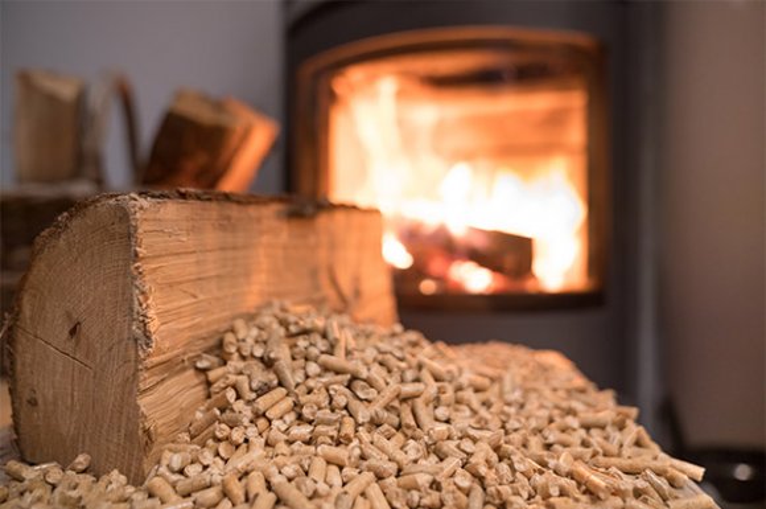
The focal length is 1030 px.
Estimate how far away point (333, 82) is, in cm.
144.9
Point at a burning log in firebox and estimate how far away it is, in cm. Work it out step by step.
Location: (465, 257)
Endpoints: (404, 247), (531, 265)
Apparent size = √((531 − 404)² + (265 − 247)²) = 128 px
Physical size ≈ 17.0 cm
Depth = focal length × physical size / apparent size = 1030 × 17.0 / 128 = 136.8 cm
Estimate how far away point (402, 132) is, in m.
1.445
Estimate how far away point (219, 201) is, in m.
0.899
